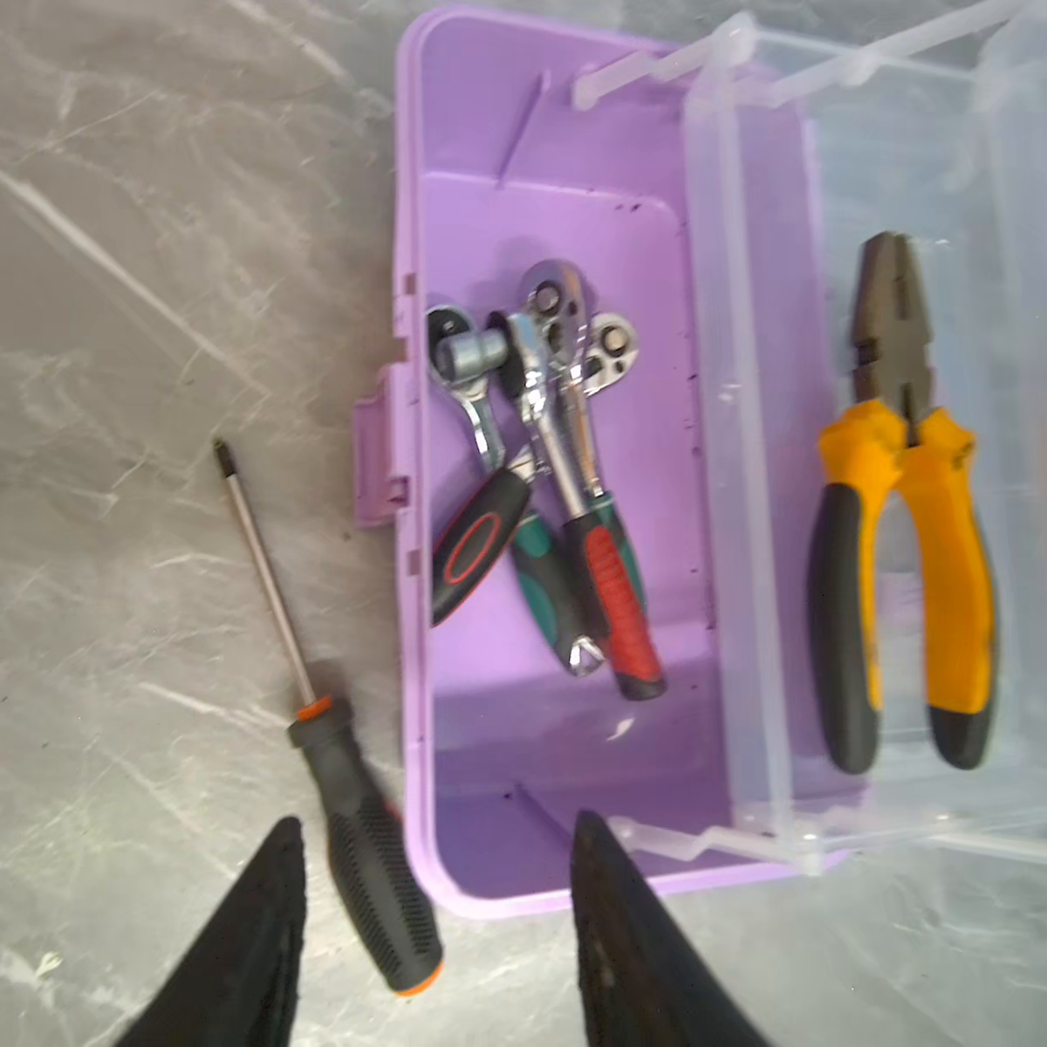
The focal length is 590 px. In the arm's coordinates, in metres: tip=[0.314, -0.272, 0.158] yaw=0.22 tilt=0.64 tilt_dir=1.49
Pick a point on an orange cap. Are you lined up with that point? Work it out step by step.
Orange cap: pixel (420, 986)
Going straight down, the gripper lands at: (355, 706)
Offset right in the picture ≈ 0.022 m
Offset up in the picture ≈ -0.086 m
Picture right, in the arm's axes = (cos(yaw), sin(yaw)) = (cos(0.22), sin(0.22)) = (0.976, 0.218)
Picture up, in the arm's axes = (-sin(yaw), cos(yaw)) = (-0.218, 0.976)
Move = offset right × picture right + offset up × picture up = 0.022 × (0.976, 0.218) + (-0.086) × (-0.218, 0.976) = (0.040, -0.079) m
New position = tip + move = (0.314, -0.272) + (0.040, -0.079) = (0.354, -0.351) m
Length of the move = √(0.040² + (-0.079)²) = 0.089 m
Lined up (within 0.02 m)? 0.089 ≥ 0.02, so no
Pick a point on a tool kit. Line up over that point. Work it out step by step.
Tool kit: pixel (409, 635)
Going straight down, the gripper lands at: (355, 706)
Offset right in the picture ≈ 0.008 m
Offset up in the picture ≈ 0.029 m
Picture right, in the arm's axes = (cos(yaw), sin(yaw)) = (cos(0.22), sin(0.22)) = (0.976, 0.218)
Picture up, in the arm's axes = (-sin(yaw), cos(yaw)) = (-0.218, 0.976)
Move = offset right × picture right + offset up × picture up = 0.008 × (0.976, 0.218) + 0.029 × (-0.218, 0.976) = (0.001, 0.030) m
New position = tip + move = (0.314, -0.272) + (0.001, 0.030) = (0.315, -0.242) m
Length of the move = √(0.001² + 0.030²) = 0.030 m
Lined up to begin with (within 0.02 m)? 0.030 ≥ 0.02, so no
